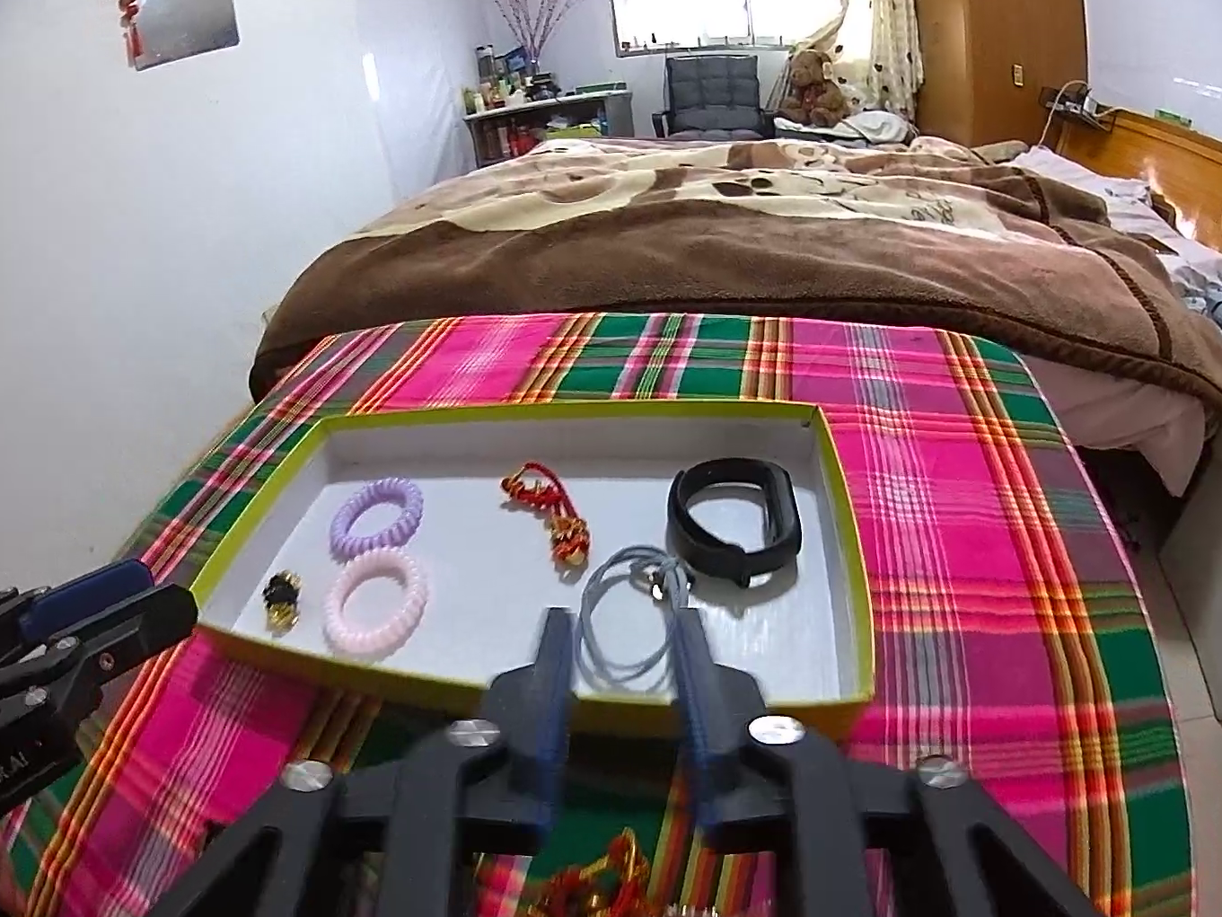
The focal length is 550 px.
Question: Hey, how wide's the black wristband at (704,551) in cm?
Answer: 5.2 cm

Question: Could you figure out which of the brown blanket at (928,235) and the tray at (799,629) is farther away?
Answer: the brown blanket

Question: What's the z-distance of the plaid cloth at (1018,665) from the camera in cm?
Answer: 16.3 cm

